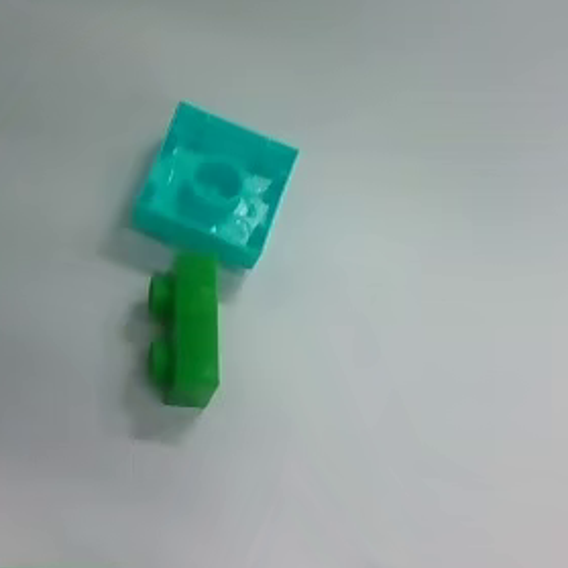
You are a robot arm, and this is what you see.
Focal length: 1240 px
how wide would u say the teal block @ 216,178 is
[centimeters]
It measures about 3.1 centimeters.

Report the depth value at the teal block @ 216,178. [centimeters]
The teal block @ 216,178 sits about 29.5 centimeters away.

